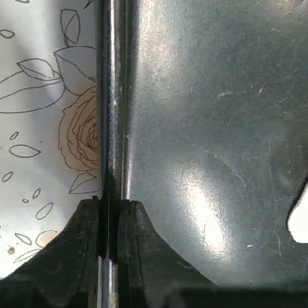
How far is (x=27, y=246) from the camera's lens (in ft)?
0.516

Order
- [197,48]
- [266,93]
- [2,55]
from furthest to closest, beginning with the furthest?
[266,93] → [197,48] → [2,55]

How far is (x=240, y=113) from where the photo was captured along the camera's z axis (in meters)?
0.158

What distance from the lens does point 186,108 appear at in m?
0.148

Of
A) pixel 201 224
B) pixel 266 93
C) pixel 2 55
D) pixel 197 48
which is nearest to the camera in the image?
pixel 2 55

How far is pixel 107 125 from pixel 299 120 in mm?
81

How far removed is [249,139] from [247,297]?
0.451ft

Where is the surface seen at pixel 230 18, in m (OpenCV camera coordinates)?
(0.024, -0.043, 0.135)

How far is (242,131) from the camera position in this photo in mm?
163

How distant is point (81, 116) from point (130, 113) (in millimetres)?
17

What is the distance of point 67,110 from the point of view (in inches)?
5.18

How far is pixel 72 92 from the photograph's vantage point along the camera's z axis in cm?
12.9

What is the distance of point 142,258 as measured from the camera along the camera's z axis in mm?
89

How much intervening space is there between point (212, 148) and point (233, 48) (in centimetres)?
4.0

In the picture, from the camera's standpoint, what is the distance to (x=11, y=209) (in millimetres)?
145

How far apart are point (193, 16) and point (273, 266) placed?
148 millimetres

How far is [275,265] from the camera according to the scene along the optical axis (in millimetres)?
225

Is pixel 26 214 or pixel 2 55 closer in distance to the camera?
pixel 2 55

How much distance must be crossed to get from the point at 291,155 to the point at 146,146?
67 mm

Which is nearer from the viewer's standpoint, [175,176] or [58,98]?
[58,98]

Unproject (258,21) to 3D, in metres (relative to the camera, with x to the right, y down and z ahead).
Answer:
(0.033, -0.043, 0.138)

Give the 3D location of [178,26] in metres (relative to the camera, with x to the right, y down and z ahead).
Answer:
(0.007, -0.039, 0.130)

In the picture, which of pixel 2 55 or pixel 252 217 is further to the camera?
pixel 252 217
